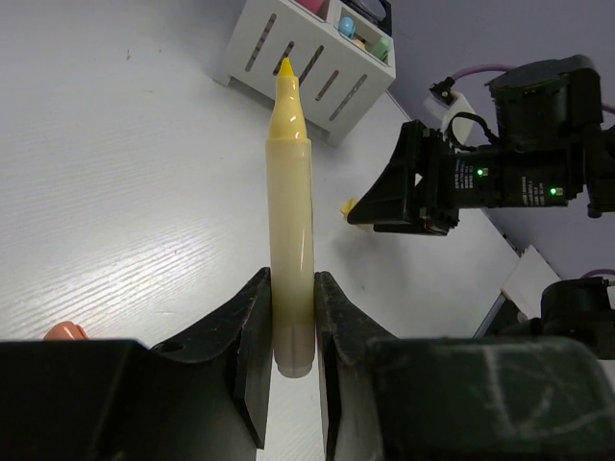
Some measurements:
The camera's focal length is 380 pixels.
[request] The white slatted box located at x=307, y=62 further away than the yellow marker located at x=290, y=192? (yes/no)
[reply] yes
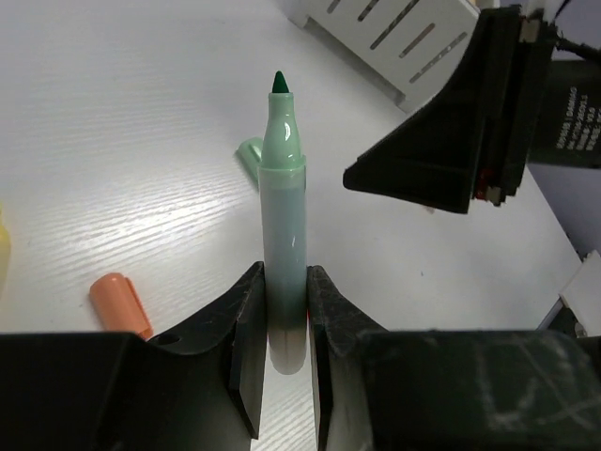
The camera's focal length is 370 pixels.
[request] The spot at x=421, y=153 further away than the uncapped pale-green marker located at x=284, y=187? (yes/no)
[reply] yes
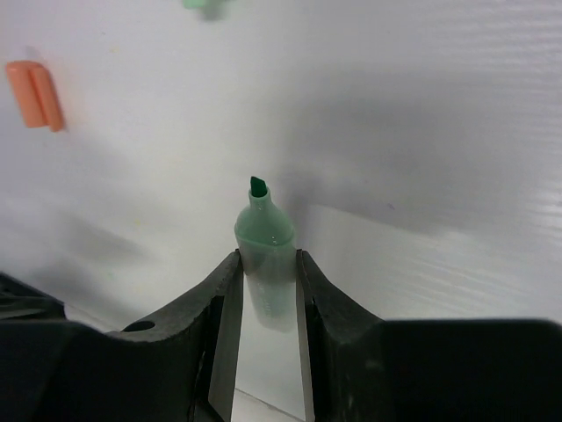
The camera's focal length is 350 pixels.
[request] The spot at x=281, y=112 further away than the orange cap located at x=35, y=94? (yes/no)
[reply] no
